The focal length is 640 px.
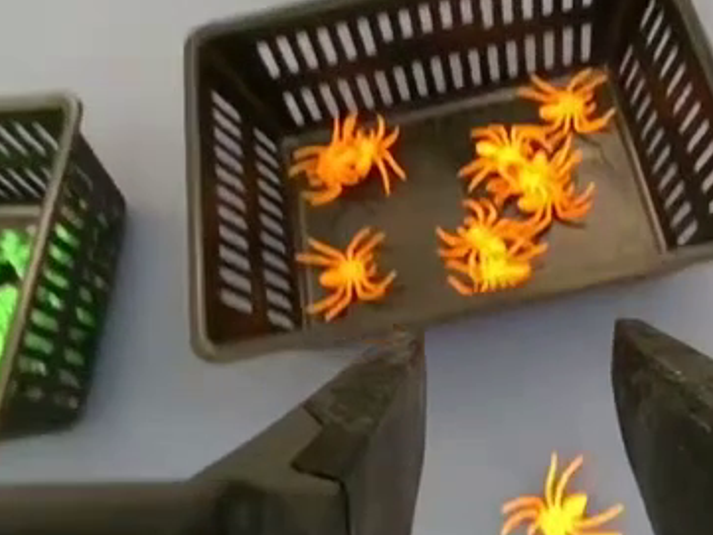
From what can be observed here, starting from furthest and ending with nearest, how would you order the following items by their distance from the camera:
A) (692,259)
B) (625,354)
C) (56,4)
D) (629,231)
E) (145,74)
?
(56,4) > (145,74) > (629,231) > (692,259) > (625,354)

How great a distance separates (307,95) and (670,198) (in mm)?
131

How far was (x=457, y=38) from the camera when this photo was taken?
0.216 meters

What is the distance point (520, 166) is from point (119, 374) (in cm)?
15.9

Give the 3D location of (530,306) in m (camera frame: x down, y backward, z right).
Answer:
(0.013, -0.211, 0.059)

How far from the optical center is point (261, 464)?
0.207 feet

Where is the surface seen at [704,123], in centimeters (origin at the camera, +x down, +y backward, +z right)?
(-4.2, -17.1, 10.0)

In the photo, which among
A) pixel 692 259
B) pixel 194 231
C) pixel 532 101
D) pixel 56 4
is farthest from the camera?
pixel 56 4

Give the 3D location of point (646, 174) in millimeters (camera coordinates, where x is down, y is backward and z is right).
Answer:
(-32, -209, 101)

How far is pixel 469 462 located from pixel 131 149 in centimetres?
18.3

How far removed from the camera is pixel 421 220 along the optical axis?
227 mm

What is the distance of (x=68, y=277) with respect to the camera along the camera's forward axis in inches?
8.59

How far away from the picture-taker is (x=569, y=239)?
21.2 centimetres

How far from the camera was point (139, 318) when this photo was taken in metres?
0.247

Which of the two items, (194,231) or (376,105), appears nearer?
(194,231)

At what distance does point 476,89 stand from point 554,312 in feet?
0.289

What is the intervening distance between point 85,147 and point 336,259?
3.50 inches

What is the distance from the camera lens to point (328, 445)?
0.217ft

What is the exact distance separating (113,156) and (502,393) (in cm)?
18.2

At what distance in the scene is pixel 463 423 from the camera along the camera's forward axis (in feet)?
0.670

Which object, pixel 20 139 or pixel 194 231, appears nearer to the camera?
pixel 194 231

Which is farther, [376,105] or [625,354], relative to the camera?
[376,105]

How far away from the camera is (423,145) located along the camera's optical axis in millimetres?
237
